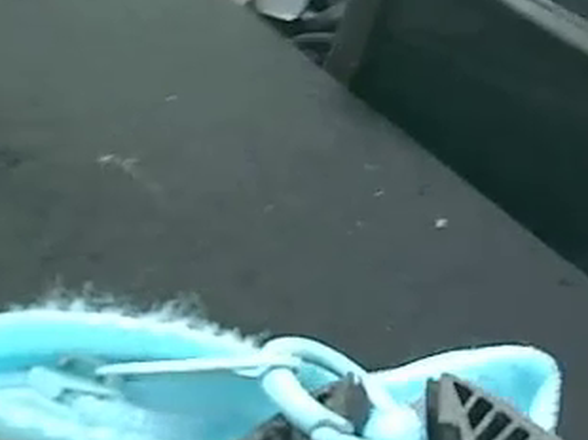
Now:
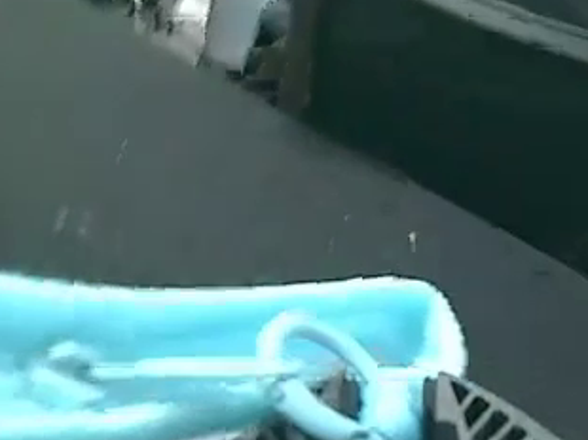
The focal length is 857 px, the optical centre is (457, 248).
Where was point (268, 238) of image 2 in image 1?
[303, 201]
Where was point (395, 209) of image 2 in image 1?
[427, 194]
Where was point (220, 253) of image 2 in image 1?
[256, 208]
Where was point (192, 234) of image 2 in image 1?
[231, 185]
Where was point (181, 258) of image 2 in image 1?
[218, 207]
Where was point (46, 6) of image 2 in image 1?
out of view
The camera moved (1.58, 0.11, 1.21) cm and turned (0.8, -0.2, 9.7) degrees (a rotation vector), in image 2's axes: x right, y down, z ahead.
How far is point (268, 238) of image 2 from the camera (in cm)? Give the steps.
Match in image 1: (303, 201)
Lens distortion: small
Corrected for the turn = (303, 201) rotated by (-0.8, 0.2, -9.7) degrees = (301, 239)
Parallax in x = 301 - 268 = 33 px
Pixels from centre = 301 - 457 = -156 px
Depth = (focal length × move right - pixels from centre × move ahead) / parallax = (857 × 1.58 - (-156) × 1.21) / 33 = (1354.06 - (-188.76)) / 33 = 1542.82 / 33 = 46.8 cm
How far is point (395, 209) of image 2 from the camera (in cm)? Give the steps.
Match in image 1: (427, 194)
Lens distortion: small
Corrected for the turn = (427, 194) rotated by (-0.8, 0.2, -9.7) degrees = (422, 212)
Parallax in x = 422 - 395 = 27 px
Pixels from centre = 422 - 457 = -35 px
Depth = (focal length × move right - pixels from centre × move ahead) / parallax = (857 × 1.58 - (-35) × 1.21) / 27 = (1354.06 - (-42.35)) / 27 = 1396.41 / 27 = 51.7 cm
